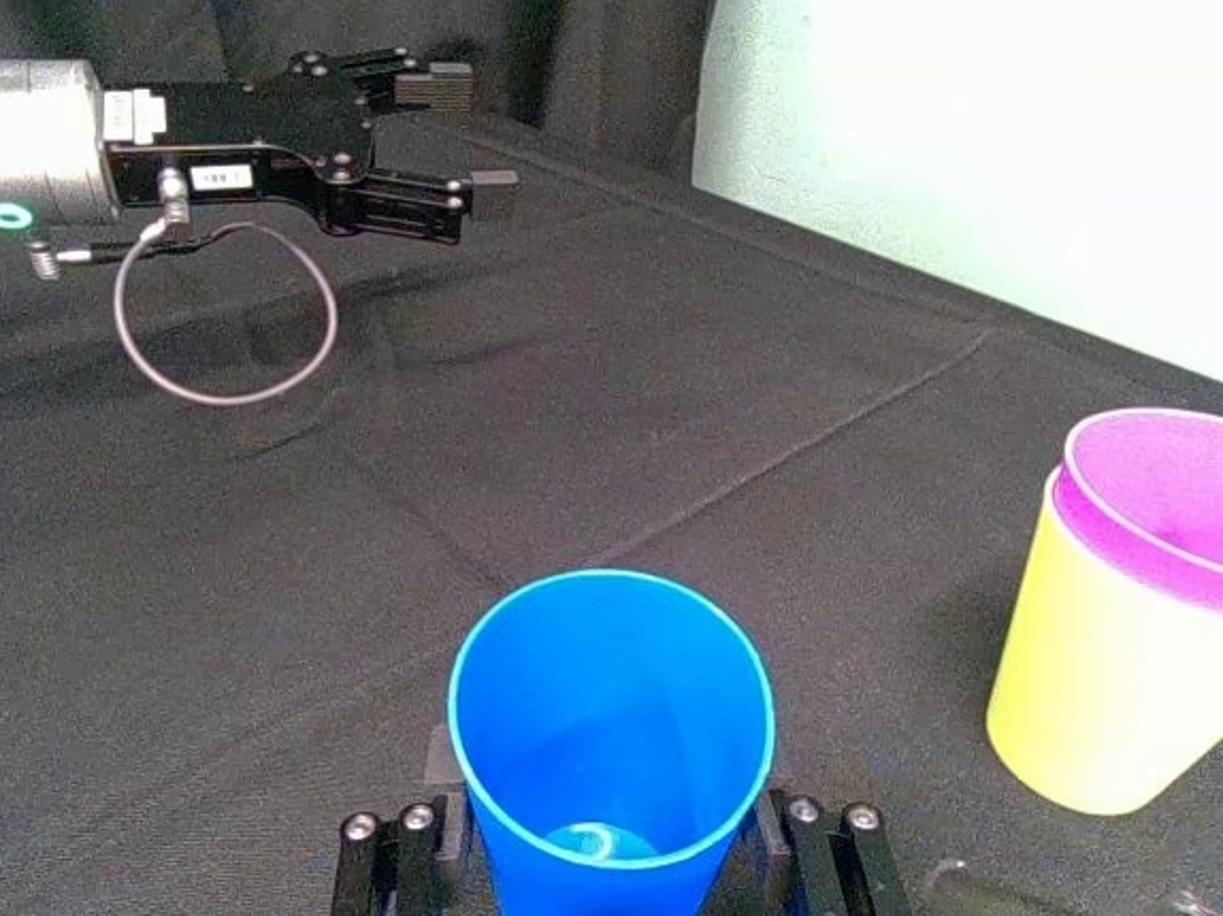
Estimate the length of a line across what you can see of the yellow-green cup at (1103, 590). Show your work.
Physical size ~ 10.7 cm
Edge pixels: (1103, 412), (1103, 814)
Size in pixels = 814 - 412 = 402 px
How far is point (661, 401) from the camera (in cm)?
38.7
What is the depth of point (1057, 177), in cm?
65.5
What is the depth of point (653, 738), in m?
0.187
